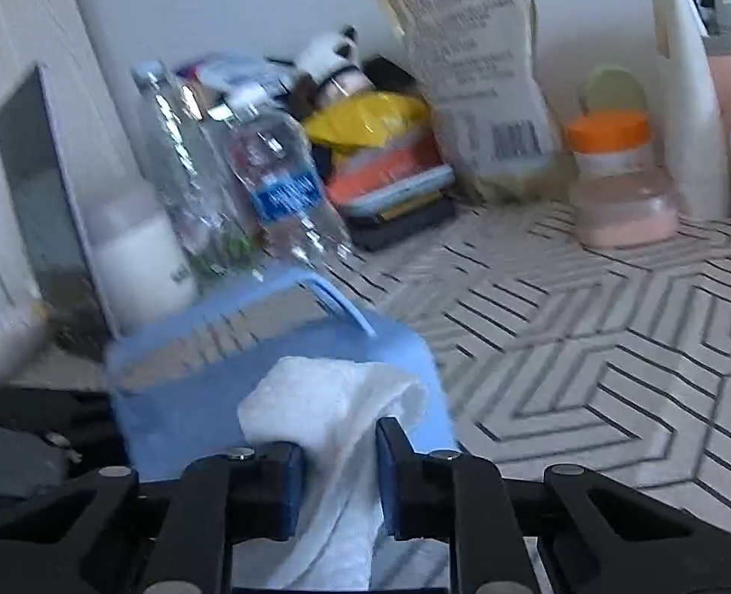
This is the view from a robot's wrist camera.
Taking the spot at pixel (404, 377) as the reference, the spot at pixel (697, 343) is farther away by 8 cm.
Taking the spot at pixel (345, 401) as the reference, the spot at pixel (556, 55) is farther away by 35 cm.
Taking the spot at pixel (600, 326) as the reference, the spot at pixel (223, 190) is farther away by 24 cm.
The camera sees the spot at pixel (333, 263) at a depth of 45 cm.
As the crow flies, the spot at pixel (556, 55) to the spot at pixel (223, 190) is 34 cm.
